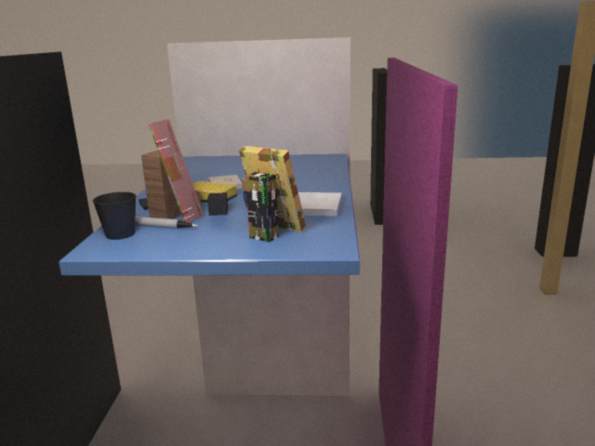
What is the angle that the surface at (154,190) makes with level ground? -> 90 degrees
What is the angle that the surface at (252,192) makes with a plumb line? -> 0 degrees
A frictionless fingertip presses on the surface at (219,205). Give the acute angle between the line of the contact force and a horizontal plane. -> 0 degrees
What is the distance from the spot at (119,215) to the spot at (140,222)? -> 8.5cm
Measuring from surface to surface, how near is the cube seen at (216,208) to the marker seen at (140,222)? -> 8.1cm
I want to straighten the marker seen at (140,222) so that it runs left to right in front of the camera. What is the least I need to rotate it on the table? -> 16 degrees
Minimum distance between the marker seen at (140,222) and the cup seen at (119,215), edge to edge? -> 1.7cm
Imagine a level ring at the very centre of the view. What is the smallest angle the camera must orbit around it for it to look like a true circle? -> 70 degrees
